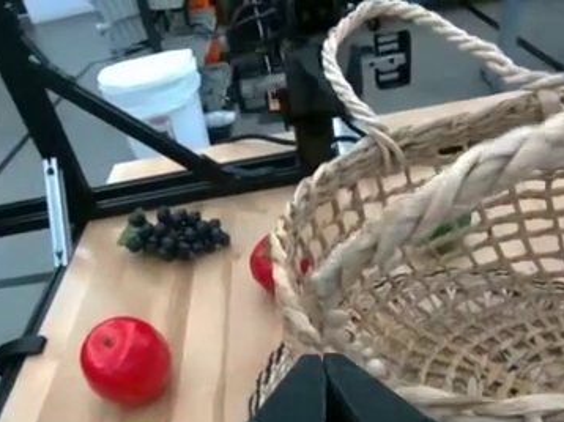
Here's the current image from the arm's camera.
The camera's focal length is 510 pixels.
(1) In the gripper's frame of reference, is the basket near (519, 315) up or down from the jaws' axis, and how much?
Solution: For the arm to point straight at the basket near (519, 315), its up/down shift in gripper coordinates is 13.2 cm down.
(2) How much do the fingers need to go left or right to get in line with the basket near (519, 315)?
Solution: Compared with the fingertips, the basket near (519, 315) sits off to the side by 21.5 cm to the right.
